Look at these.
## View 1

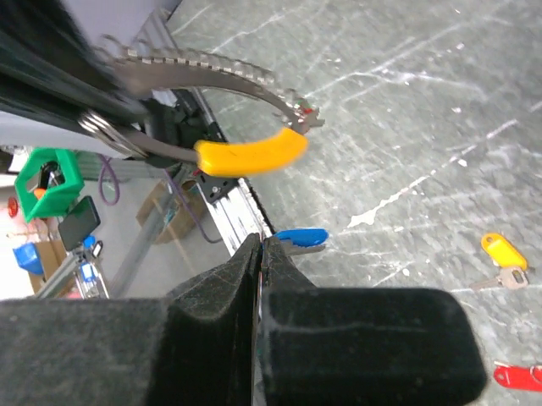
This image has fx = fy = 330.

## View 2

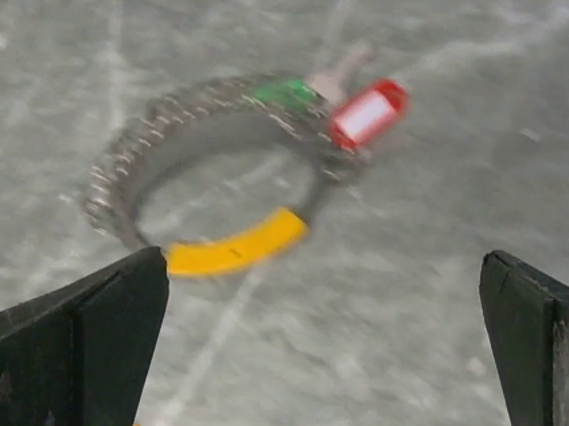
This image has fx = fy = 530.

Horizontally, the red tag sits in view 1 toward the right.
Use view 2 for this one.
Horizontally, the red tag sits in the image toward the right.
